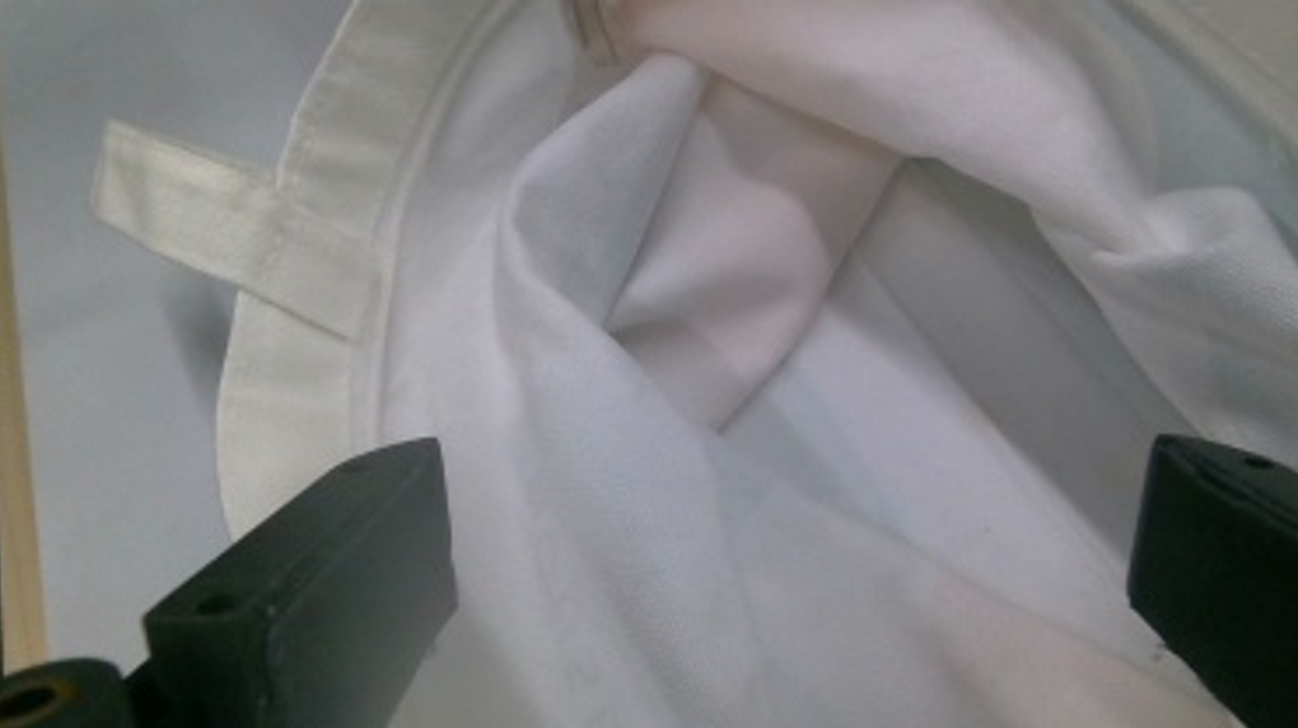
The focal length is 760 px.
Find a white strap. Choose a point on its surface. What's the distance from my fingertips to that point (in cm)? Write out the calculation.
Where the fingertips would meet: at (783, 463), depth: about 11.2 cm
White strap: at (201, 204), depth: about 16.2 cm
Ahead = object depth - fingertip depth = 16.2 - 11.2 = 5.0 cm
Right of the fingertips: about -12.1 cm
Down from the fingertips: about -5.3 cm
Straight-line distance = sqrt(ahead^2 + right^2 + down^2) = sqrt(5.0^2 + (-12.1)^2 + (-5.3)^2) = 14.1 cm
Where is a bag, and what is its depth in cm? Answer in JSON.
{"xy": [792, 271], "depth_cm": 19.5}
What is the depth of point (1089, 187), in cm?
14.2
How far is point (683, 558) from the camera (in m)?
0.127
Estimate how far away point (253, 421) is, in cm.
15.2
